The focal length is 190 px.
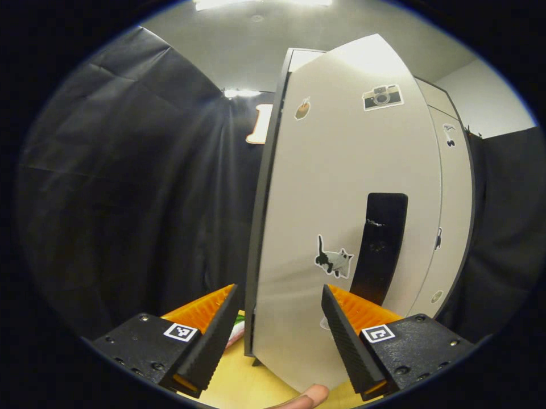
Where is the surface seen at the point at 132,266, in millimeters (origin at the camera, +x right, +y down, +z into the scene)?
(-493, 240, 453)

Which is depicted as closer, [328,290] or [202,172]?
[328,290]

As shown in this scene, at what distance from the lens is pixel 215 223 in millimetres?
684

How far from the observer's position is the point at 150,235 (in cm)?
53.3

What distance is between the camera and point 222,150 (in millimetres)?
713

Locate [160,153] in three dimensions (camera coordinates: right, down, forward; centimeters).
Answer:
(-41.0, -21.2, 54.1)

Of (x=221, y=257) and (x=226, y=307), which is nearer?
(x=226, y=307)

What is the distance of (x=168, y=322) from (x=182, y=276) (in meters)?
0.683

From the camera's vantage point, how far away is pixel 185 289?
2.005 feet

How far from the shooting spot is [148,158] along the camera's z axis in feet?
1.610

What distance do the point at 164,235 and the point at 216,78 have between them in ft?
3.130

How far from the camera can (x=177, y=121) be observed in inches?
22.69

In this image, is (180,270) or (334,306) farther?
(180,270)

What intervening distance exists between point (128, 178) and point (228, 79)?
2.693 feet

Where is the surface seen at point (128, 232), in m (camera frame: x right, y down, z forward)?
(-0.472, 0.100, 0.444)

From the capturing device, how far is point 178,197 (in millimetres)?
614

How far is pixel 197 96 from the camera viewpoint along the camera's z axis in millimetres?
628

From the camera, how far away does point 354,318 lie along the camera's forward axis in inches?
3.01

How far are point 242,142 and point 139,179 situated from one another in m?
0.446

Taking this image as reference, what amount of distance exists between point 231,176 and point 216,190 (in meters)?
0.085

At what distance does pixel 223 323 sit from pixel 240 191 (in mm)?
645
